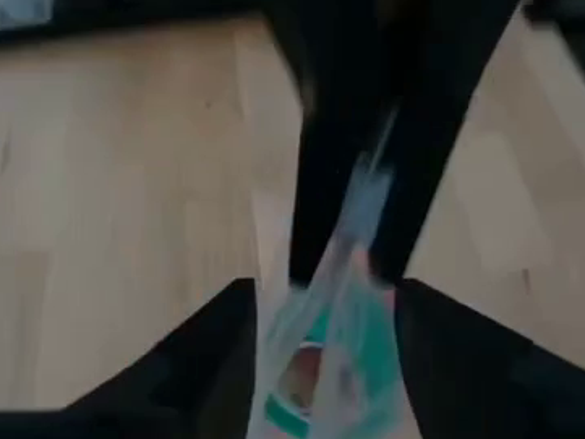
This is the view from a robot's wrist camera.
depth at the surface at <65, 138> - 37.3 cm
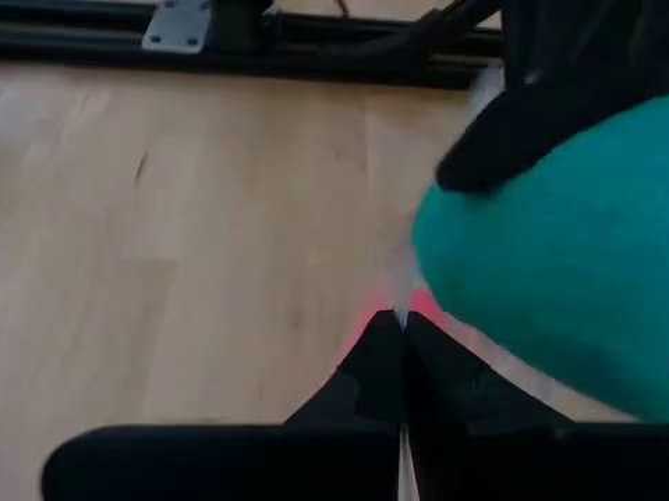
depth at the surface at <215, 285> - 29.6 cm
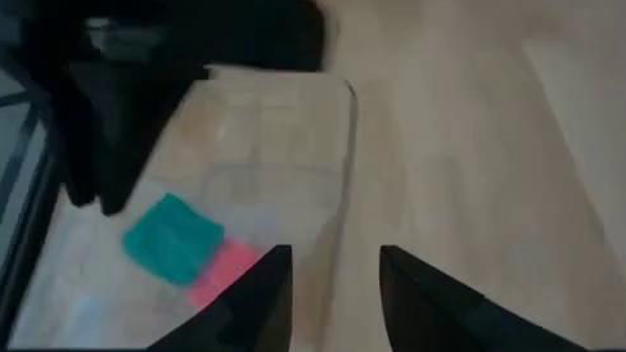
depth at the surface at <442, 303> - 7.2 cm
